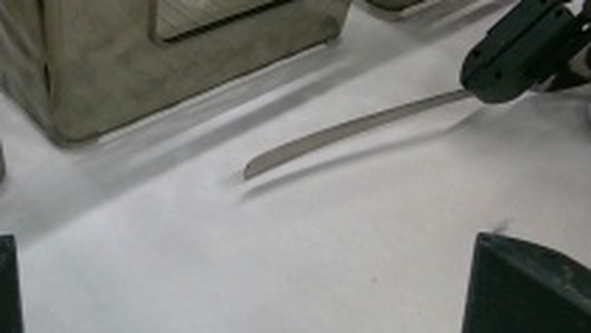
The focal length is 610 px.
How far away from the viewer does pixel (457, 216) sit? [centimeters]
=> Approximately 22.1 centimeters.
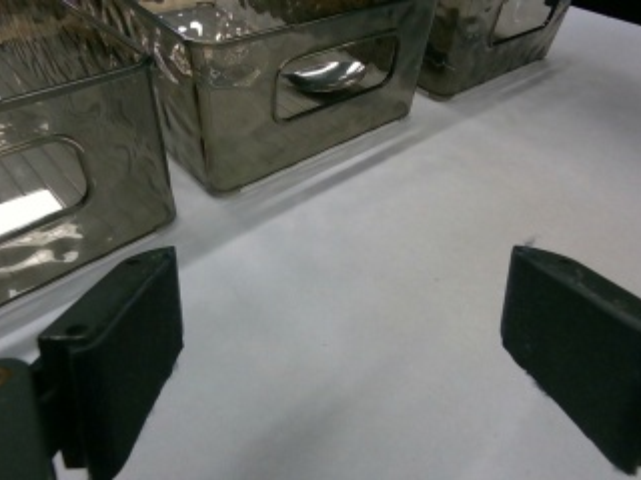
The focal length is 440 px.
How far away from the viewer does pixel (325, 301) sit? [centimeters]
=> Approximately 17.7 centimeters.
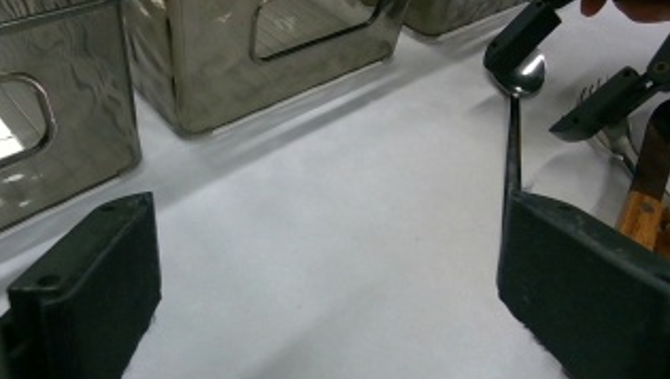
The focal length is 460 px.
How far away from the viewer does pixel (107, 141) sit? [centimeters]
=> Approximately 16.8 centimeters.
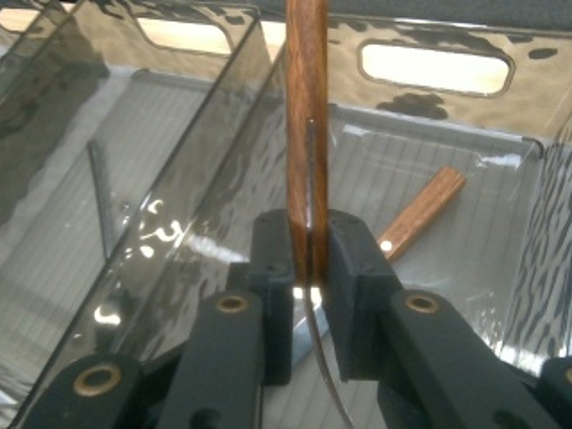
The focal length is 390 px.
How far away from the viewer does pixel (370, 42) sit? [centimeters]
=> Approximately 22.9 centimeters.
